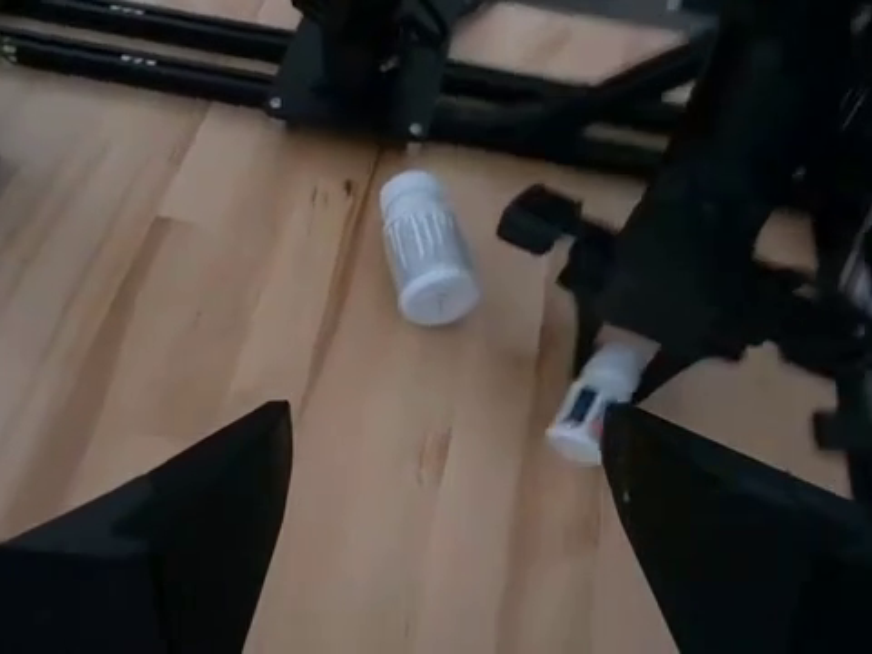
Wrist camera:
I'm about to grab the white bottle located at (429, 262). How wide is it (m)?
Just about 0.046 m.
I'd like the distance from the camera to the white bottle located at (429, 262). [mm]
Close to 352 mm.
